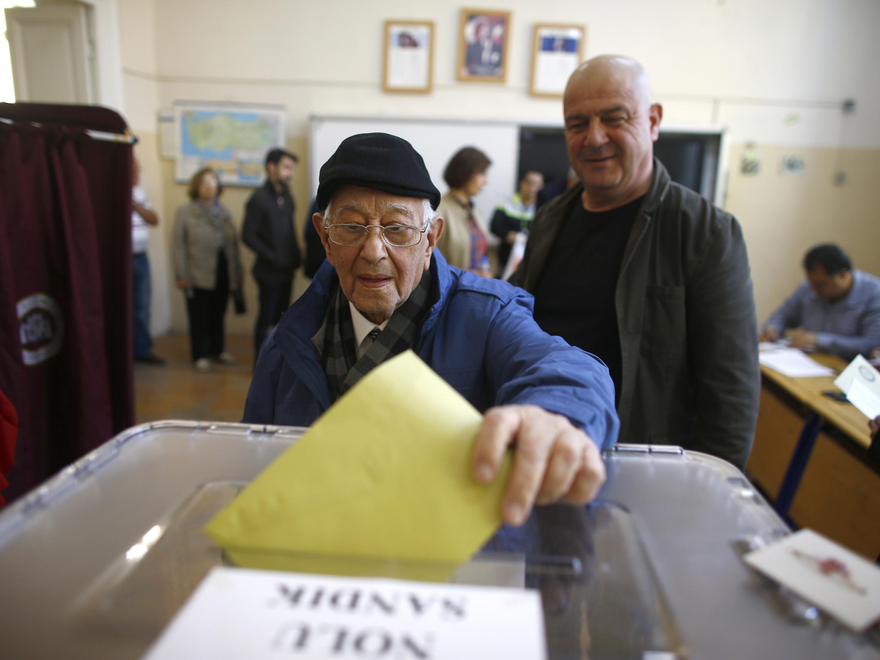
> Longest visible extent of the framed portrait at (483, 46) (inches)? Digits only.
18.8
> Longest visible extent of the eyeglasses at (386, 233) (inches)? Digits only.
5.7
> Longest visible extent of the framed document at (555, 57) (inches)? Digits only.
19.8
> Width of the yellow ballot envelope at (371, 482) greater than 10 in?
no
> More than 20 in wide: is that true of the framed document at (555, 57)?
no
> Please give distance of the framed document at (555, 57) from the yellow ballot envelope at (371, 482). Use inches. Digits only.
178.7
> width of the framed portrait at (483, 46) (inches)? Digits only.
12.5
